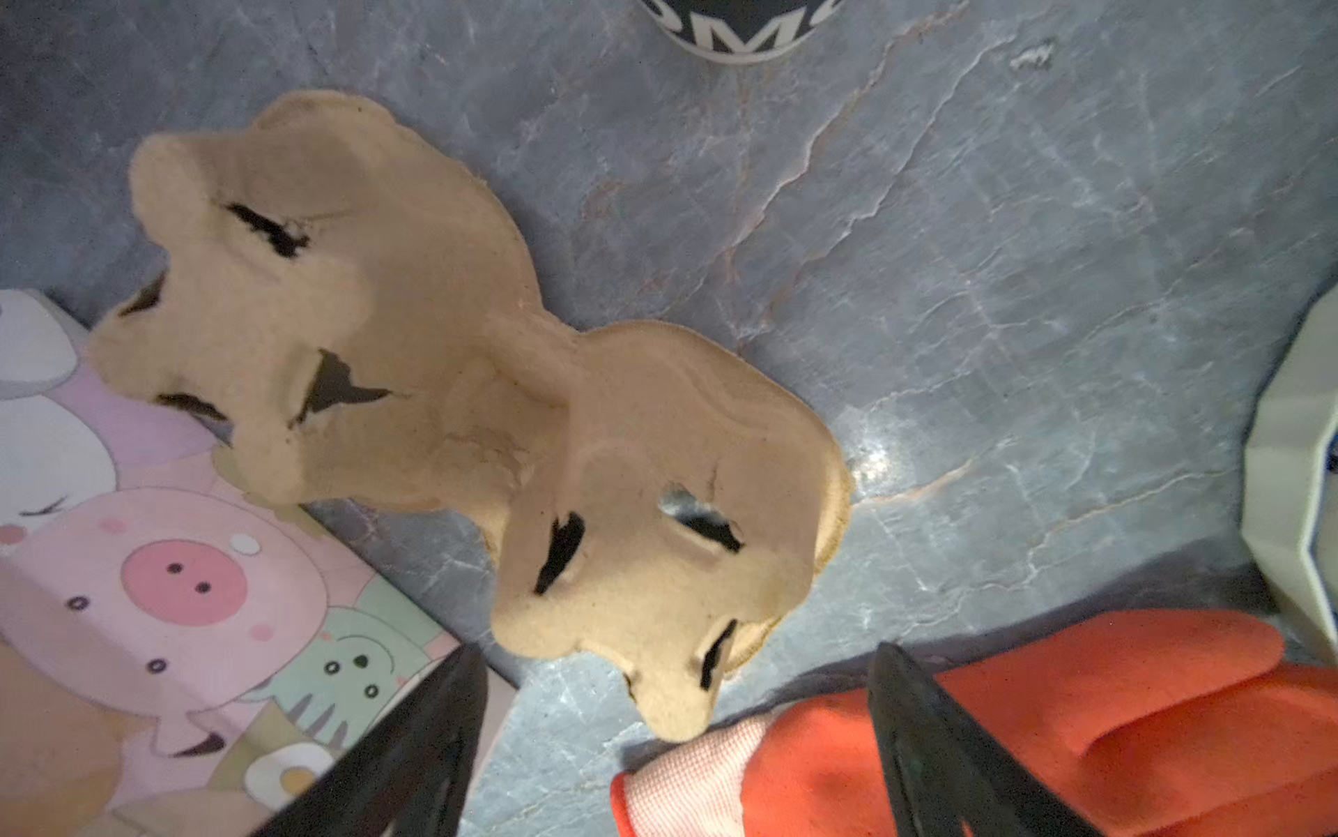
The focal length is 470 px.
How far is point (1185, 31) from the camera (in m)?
0.11
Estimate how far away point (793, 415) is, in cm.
13.1
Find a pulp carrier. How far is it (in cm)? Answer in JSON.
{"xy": [506, 405], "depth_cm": 14.2}
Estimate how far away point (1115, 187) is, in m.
0.12
